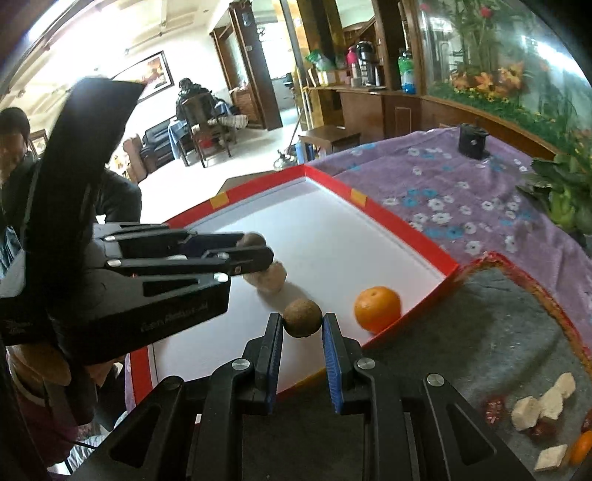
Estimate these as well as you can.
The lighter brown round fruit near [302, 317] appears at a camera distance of 11.4 cm.
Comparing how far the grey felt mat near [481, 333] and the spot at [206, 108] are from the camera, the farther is the spot at [206, 108].
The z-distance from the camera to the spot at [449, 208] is 23.6 cm.
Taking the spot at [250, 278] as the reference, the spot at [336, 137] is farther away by 104.7 cm.
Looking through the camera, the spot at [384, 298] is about 13.9 cm away.
